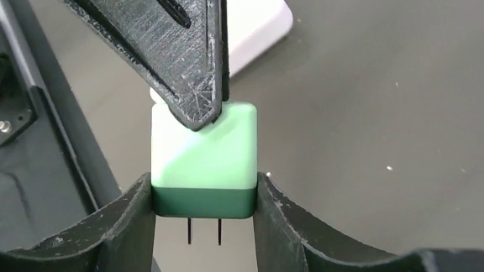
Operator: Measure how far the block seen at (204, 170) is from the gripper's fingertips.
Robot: 2.5 cm
